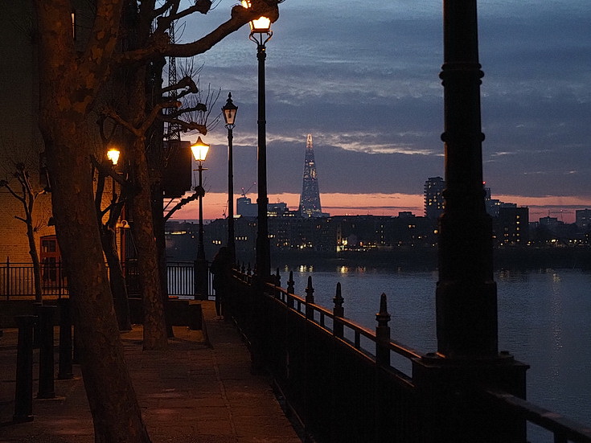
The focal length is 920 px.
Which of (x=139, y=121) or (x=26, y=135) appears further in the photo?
(x=26, y=135)

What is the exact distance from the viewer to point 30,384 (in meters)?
10.2

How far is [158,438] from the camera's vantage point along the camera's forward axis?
9.21 m

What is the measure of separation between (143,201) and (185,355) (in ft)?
10.3

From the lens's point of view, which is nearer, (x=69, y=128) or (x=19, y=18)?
(x=69, y=128)

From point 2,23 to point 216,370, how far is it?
22.4 meters

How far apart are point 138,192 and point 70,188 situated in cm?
1007

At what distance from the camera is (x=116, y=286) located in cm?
2445

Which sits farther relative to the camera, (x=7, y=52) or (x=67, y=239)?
(x=7, y=52)

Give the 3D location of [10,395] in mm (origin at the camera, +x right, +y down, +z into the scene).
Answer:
(-3818, 2323, 12289)

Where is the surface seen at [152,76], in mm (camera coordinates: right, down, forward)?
(-4001, -4046, 25688)

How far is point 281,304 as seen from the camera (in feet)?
37.4

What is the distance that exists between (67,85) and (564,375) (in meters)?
51.4

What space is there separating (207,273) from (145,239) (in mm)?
17161

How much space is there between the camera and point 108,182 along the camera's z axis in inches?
1341

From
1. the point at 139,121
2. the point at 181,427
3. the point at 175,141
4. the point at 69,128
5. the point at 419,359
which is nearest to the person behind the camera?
the point at 419,359

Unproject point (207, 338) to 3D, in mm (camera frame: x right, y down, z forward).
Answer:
(-1867, 2501, 19578)

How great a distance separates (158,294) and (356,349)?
41.6 ft

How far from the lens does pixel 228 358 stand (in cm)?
1603

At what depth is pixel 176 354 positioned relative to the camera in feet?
57.7

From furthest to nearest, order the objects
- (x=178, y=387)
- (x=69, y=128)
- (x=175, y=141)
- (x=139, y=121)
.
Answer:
1. (x=175, y=141)
2. (x=139, y=121)
3. (x=178, y=387)
4. (x=69, y=128)

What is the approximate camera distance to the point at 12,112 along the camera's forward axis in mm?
33312

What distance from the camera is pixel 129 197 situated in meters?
18.2
